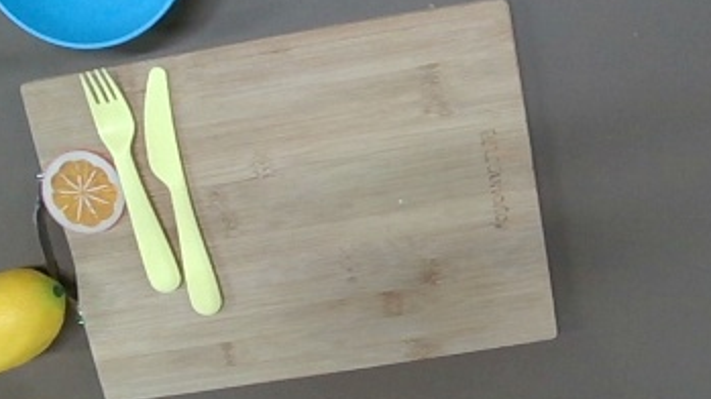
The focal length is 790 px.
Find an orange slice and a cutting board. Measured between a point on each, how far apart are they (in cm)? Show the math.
Orange slice: pixel (80, 184), depth ~ 53.4 cm
Cutting board: pixel (355, 153), depth ~ 52.7 cm
Offset in the image plane ~ 18.8 cm
Depth offset = 53.4 - 52.7 = 0.7 cm
Distance = sqrt(offset in the image plane**2 + depth offset**2) = sqrt(18.8**2 + 0.7**2) = 18.8 cm
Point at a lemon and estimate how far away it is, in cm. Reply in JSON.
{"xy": [3, 318], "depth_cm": 51.9}
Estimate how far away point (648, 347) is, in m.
0.56
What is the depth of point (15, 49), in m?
0.54
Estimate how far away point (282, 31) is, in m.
0.53
